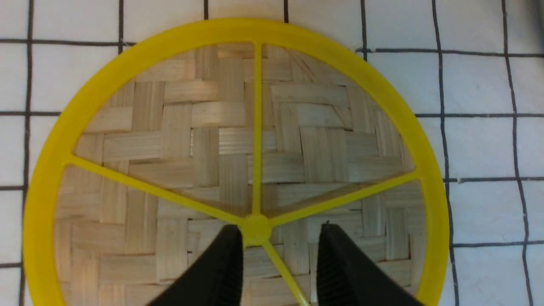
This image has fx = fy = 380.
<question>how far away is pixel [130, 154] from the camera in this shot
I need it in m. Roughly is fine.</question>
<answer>0.20 m</answer>
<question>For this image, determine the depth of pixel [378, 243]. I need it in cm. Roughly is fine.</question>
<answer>21 cm</answer>
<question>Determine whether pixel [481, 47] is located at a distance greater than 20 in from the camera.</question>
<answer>no</answer>
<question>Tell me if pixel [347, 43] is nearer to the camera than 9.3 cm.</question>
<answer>no</answer>
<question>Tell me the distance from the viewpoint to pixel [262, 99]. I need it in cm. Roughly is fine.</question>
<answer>21 cm</answer>
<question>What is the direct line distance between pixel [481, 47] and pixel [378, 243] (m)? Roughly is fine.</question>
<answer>0.14 m</answer>
